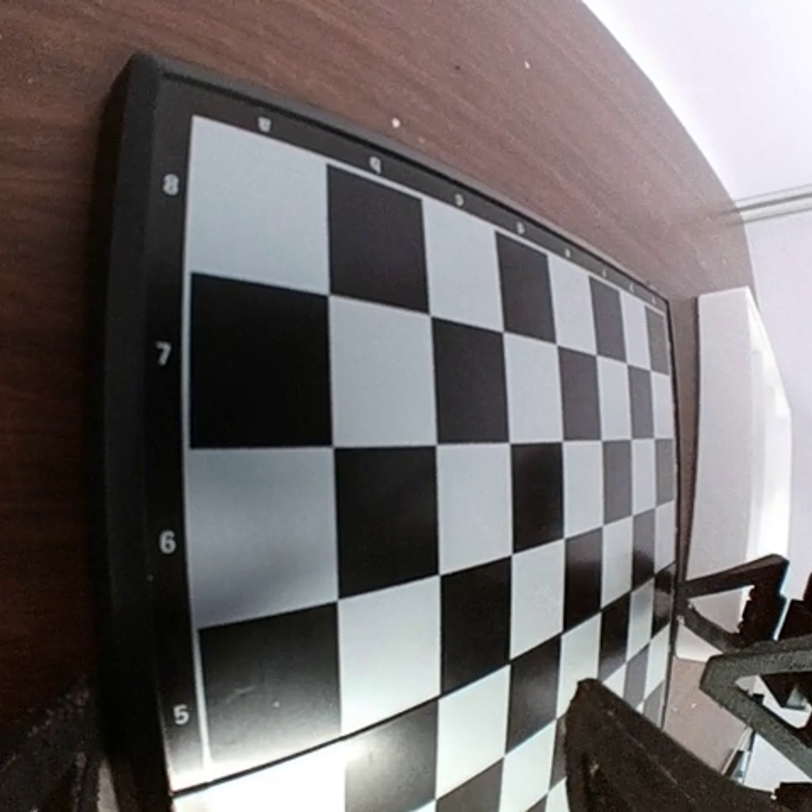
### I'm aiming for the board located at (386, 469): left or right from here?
right

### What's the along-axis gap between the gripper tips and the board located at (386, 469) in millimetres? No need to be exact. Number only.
50

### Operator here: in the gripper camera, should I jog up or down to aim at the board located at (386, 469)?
up

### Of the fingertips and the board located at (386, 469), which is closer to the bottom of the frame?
the fingertips

